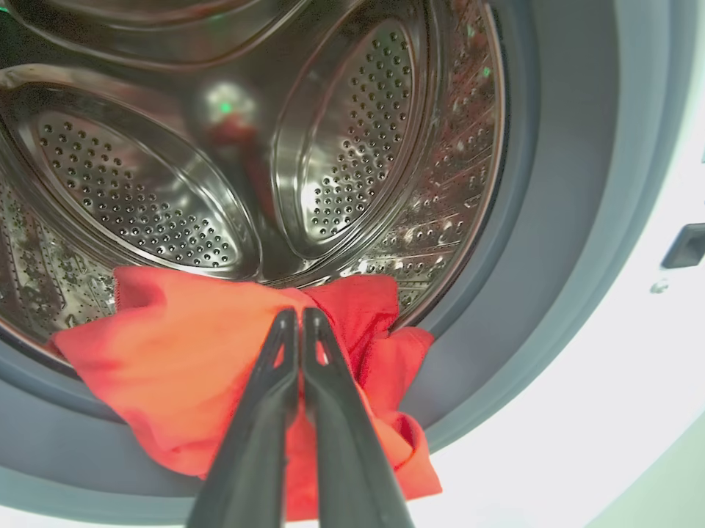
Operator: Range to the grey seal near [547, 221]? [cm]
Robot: 16 cm.
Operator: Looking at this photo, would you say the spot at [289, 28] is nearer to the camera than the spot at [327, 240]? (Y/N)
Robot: Y.
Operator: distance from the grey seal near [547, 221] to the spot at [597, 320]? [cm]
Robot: 6 cm.
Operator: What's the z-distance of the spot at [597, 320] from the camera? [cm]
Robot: 19 cm.
